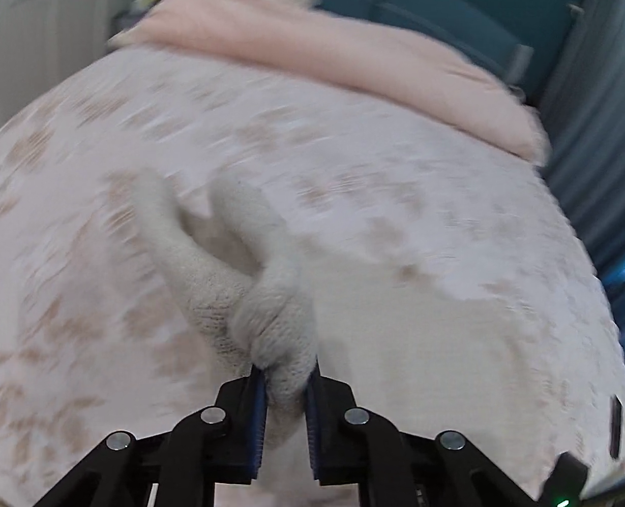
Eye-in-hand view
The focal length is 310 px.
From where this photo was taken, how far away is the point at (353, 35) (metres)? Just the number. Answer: 0.844
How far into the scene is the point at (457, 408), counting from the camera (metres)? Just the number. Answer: 0.297
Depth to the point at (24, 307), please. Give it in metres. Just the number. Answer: 0.205
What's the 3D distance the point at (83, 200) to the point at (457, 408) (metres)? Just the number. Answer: 0.509
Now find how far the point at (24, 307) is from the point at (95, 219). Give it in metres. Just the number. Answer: 0.134
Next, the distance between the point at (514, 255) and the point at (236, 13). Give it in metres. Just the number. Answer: 0.977
